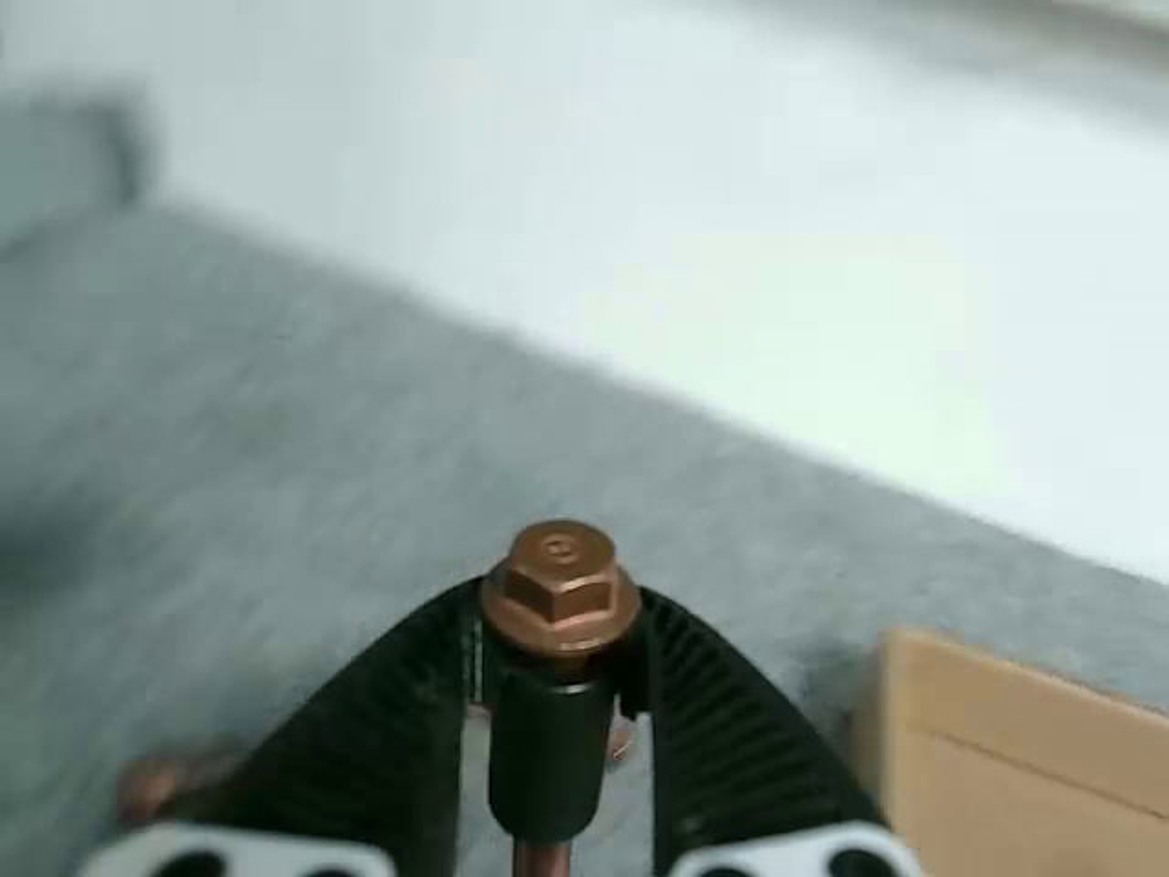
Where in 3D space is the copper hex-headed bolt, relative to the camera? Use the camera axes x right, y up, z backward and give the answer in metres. -0.006, -0.021, -0.109
